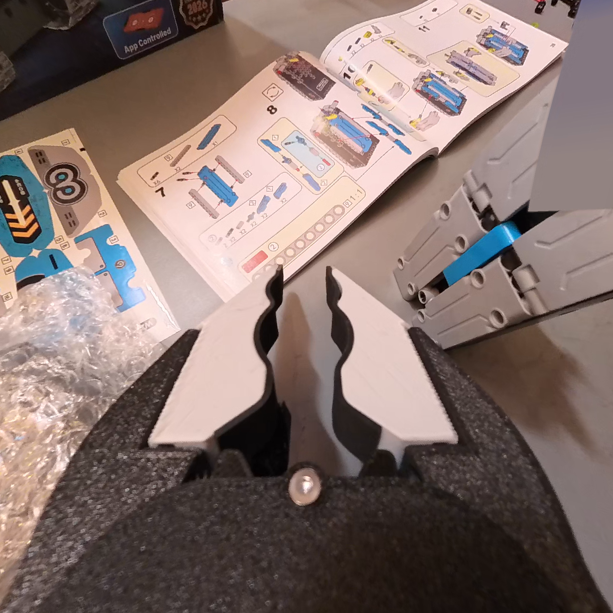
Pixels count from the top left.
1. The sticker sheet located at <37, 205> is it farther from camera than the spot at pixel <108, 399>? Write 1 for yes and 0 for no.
1
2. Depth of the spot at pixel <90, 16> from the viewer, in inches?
About 7.3 inches.
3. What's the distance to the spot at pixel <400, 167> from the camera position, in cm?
17.8 centimeters, roughly.
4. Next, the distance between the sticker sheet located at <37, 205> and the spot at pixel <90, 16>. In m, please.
Around 0.129 meters.
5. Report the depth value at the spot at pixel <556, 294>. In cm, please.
I'd estimate 8.5 centimeters.
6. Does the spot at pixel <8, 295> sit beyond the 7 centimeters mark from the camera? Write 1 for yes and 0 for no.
1
